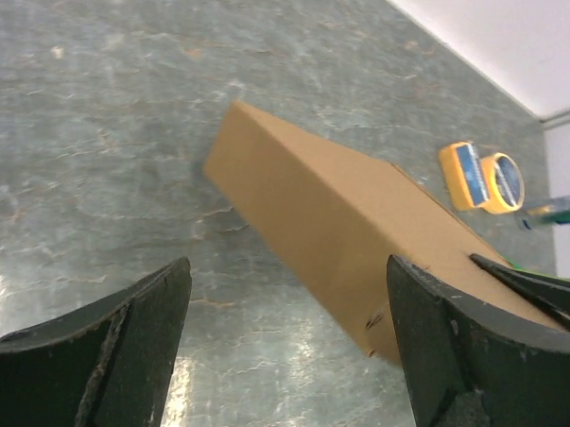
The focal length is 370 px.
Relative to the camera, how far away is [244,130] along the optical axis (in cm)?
25.9

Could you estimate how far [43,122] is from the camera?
12.29 inches

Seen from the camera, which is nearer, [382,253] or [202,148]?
[382,253]

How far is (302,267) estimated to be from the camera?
223 millimetres

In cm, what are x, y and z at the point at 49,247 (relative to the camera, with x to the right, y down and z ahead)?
(-18.9, 2.7, 29.8)

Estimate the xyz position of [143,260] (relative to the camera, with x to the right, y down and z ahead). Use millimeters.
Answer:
(-127, 42, 335)

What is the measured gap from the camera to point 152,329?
10.9 centimetres

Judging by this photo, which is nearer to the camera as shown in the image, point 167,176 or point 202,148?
point 167,176

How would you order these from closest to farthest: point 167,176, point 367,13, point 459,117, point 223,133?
1. point 223,133
2. point 167,176
3. point 367,13
4. point 459,117

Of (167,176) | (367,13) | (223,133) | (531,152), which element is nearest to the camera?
(223,133)

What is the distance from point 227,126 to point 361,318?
6.43 inches

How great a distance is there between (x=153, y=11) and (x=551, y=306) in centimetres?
43.1

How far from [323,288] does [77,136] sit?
25.6 cm

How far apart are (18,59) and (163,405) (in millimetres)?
326

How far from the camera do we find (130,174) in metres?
0.343

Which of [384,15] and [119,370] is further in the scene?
[384,15]

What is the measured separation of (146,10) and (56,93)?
130 mm

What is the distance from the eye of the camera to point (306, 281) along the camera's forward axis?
22.1 cm

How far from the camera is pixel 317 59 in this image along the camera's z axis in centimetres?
50.0

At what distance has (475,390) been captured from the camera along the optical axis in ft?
0.256

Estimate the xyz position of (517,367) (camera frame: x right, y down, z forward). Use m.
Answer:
(0.041, 0.027, 0.063)

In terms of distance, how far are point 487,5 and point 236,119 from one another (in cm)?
61.3

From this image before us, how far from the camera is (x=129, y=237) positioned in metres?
0.332
